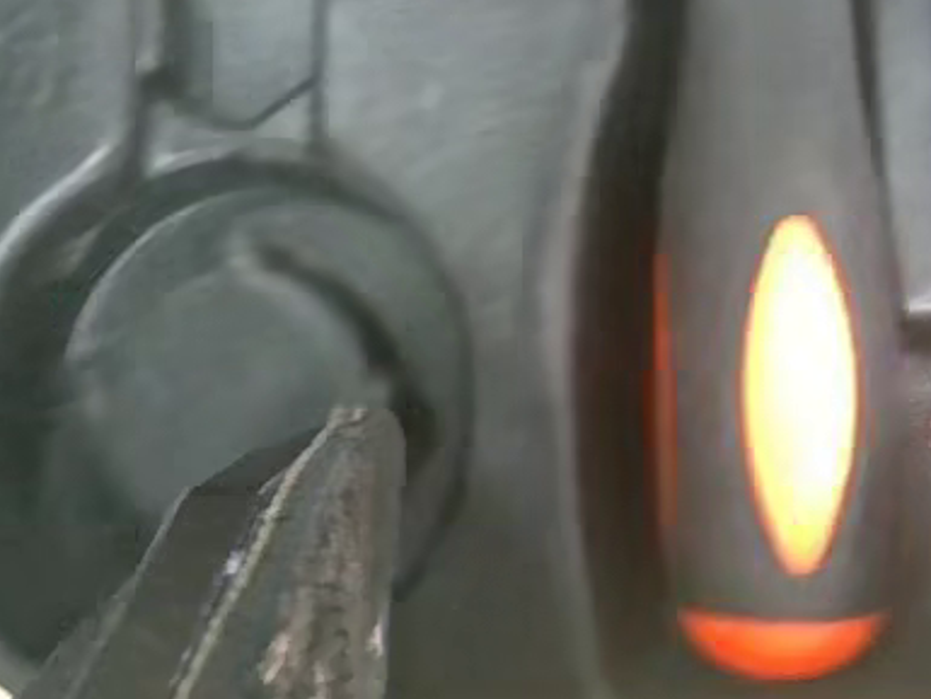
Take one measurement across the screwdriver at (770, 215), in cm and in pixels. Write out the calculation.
True size ≈ 2.4 cm
Edges: (661, 215), (883, 215)
Apparent size = 883 − 661 = 222 px
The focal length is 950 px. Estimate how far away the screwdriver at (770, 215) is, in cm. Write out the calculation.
Distance = focal length × true size ÷ apparent size = 950 × 2.4 ÷ 222 = 10.3 cm
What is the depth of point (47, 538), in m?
0.108
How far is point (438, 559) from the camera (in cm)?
10.4
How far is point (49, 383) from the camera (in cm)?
11.3
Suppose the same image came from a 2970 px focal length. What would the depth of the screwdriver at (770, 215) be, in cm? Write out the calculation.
Distance = focal length × true size ÷ apparent size = 2970 × 2.4 ÷ 222 = 32.1 cm
